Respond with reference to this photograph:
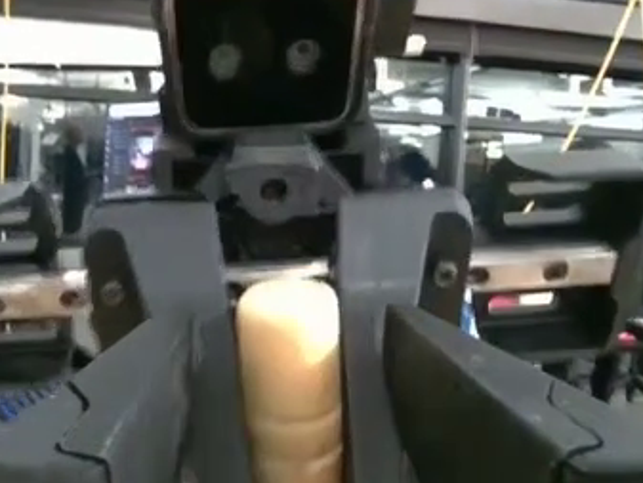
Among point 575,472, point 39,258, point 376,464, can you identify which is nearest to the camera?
point 575,472

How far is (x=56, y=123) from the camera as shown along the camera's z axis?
3.346 metres

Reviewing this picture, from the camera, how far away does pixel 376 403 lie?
10.6 centimetres

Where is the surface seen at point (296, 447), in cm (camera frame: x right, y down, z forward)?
(-0.4, 3.3, 10.1)

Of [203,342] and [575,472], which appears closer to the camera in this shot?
[575,472]

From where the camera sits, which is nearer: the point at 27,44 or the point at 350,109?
the point at 350,109

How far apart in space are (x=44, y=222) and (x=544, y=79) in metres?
4.199

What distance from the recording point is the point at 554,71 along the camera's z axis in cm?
397.7

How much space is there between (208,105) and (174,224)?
0.038 metres

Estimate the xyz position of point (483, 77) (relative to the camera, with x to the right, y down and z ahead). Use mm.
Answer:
(977, -1009, 3911)

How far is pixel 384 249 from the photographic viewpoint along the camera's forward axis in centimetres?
13.1

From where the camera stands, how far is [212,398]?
10.7 cm

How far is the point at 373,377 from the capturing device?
109mm

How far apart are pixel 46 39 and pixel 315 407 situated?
12.303 feet

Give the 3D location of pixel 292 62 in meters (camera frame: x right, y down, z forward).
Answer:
(-0.007, -0.043, 0.147)

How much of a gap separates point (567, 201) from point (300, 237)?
72 millimetres

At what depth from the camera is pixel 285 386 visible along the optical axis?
100mm

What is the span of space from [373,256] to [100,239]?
0.057 meters

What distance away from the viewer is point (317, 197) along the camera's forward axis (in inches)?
6.09

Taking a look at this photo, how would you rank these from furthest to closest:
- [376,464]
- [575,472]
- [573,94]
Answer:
[573,94] → [376,464] → [575,472]

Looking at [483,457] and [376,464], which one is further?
[376,464]

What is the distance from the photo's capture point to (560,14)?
3761 mm

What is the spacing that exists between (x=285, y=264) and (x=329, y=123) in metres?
0.038
